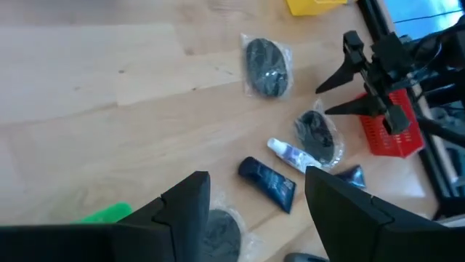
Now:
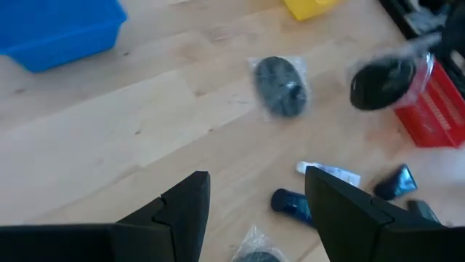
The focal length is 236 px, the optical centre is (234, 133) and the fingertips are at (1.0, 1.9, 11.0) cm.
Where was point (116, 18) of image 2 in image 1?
out of view
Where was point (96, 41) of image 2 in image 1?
out of view
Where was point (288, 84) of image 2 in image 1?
[274, 68]
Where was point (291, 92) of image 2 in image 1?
[275, 75]
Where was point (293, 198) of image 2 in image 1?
[258, 166]
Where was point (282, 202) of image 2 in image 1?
[248, 168]
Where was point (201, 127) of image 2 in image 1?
[185, 84]
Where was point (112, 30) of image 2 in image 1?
out of view
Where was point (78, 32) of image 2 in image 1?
out of view
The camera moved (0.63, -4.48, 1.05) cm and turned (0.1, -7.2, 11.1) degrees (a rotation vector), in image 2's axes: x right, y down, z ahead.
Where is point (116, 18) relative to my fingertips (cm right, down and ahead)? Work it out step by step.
Same point in image 1: out of view, so can't triangulate
Depth by eye ≈ 23.3 cm
Right of the camera ≈ -11.8 cm
Down from the camera ≈ -11.5 cm
Offset = (right, down, depth) − fingertips = (-11.8, -11.5, 23.3) − (1.0, 1.9, 11.0) = (-12.8, -13.4, 12.3) cm
If I closed now, would that point be between the fingertips? no
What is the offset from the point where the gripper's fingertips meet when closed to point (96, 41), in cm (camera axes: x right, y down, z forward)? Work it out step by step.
Same point in image 1: out of view, so can't triangulate
Depth by eye ≈ 24.8 cm
Right of the camera = (x − centre x) × depth ÷ focal length = (96 − 234) × 24.8 ÷ 236 = -14.5 cm
Down from the camera = (y − centre y) × depth ÷ focal length = (41 − 133) × 24.8 ÷ 236 = -9.7 cm
Offset = (right, down, depth) − fingertips = (-14.5, -9.7, 24.8) − (1.0, 1.9, 11.0) = (-15.5, -11.6, 13.8) cm
If I closed now, would that point be between the fingertips? no
